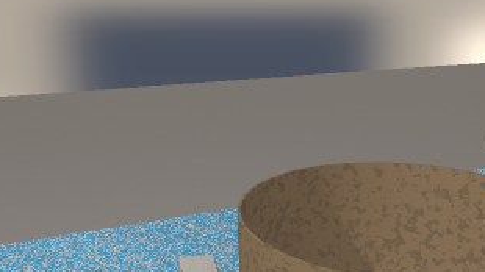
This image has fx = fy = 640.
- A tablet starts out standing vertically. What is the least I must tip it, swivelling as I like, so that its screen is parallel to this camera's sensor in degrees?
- 14 deg.
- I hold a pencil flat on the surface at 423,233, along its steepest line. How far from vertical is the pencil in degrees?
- 4 deg.
